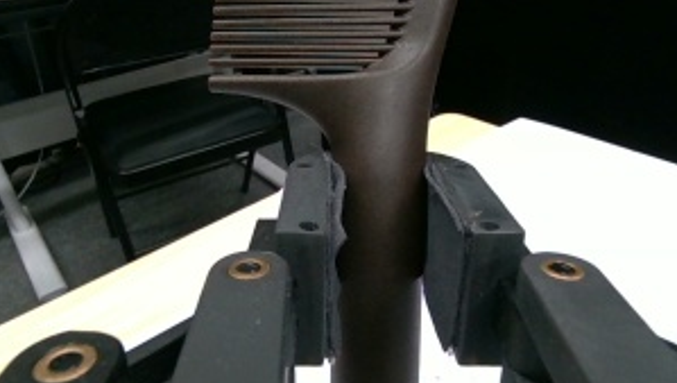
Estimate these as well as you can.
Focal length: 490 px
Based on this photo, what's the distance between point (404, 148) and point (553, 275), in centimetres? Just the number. 3.9
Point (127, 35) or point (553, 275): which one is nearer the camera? point (553, 275)
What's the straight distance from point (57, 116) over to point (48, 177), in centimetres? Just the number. 49.6
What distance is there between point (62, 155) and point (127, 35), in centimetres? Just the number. 114.2
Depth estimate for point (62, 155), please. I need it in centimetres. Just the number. 183.8
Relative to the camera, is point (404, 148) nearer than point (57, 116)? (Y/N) Y.
